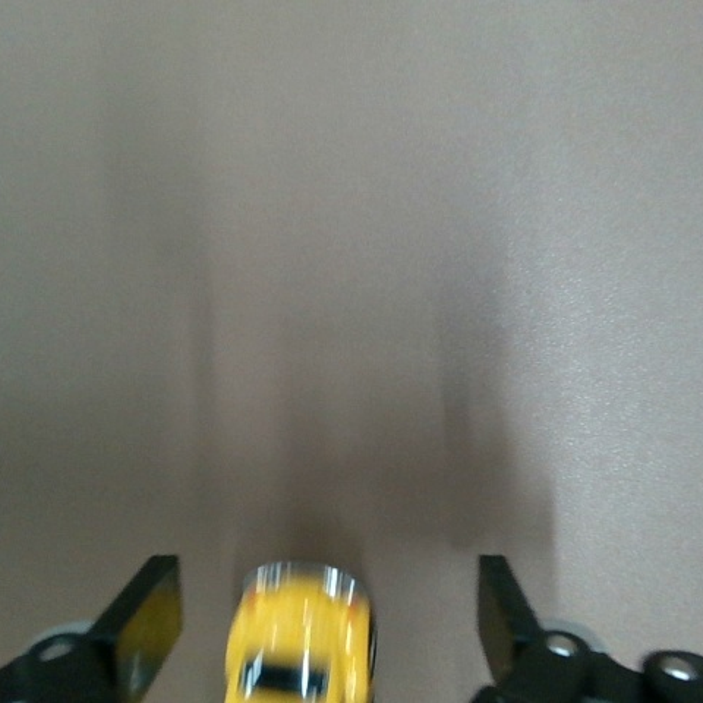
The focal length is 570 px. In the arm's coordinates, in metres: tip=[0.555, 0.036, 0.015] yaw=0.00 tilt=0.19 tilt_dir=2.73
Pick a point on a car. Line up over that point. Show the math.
Car: pixel (300, 642)
Spot straight below the gripper: (349, 541)
Error right in the image ≈ -0.008 m
Error up in the image ≈ -0.020 m
Image right, in the arm's axes = (cos(yaw), sin(yaw)) = (cos(0.00), sin(0.00)) = (1.000, 0.000)
Image up, in the arm's axes = (-sin(yaw), cos(yaw)) = (0.000, 1.000)
Move = error right × image right + error up × image up = -0.008 × (1.000, 0.000) + (-0.020) × (0.000, 1.000) = (-0.008, -0.020) m
Goal = tip + move = (0.555, 0.036) + (-0.008, -0.020) = (0.547, 0.016) m
Distance to move = √((-0.008)² + (-0.020)²) = 0.022 m
Lined up before moving (within 0.02 m)? 0.022 ≥ 0.02, so no
